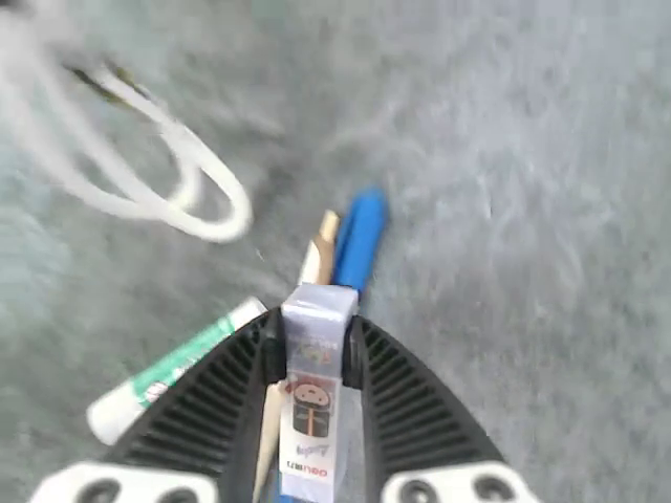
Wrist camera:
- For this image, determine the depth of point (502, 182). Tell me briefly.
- It's about 21.1 cm away.
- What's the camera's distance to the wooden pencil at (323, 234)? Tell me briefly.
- Approximately 20.7 cm.
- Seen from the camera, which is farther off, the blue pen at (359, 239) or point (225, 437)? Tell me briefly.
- My answer is the blue pen at (359, 239).
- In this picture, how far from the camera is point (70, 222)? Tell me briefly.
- That's 21.3 cm.
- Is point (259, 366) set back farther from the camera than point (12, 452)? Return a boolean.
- False
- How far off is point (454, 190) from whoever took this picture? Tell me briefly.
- I'd say 21.0 cm.
